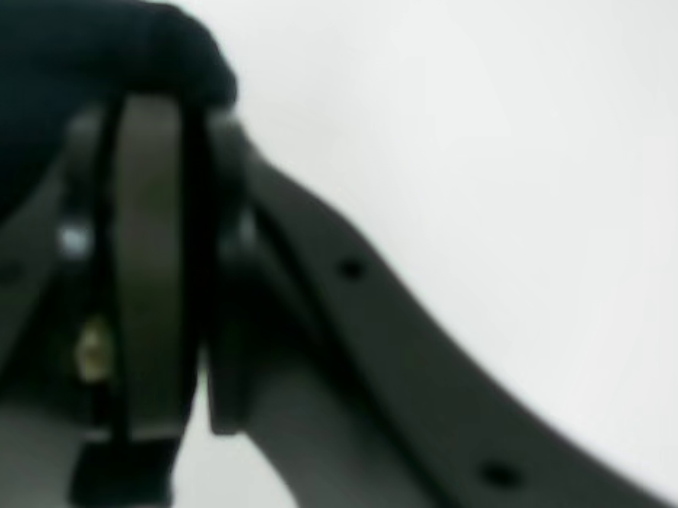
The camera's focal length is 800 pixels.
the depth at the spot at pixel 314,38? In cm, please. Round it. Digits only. 35
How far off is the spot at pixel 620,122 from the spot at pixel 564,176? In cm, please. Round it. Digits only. 4
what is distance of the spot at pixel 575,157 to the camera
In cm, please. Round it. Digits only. 37
